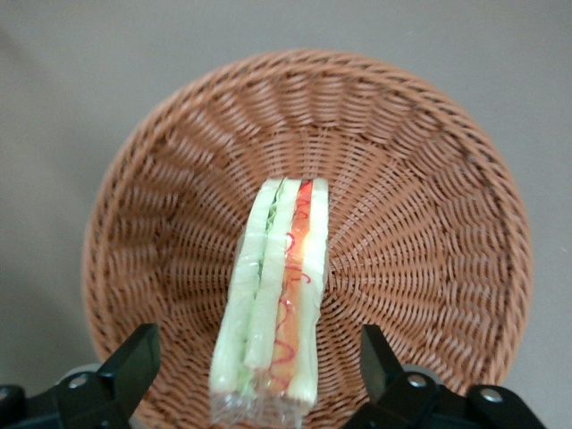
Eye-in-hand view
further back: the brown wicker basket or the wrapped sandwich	brown wicker basket
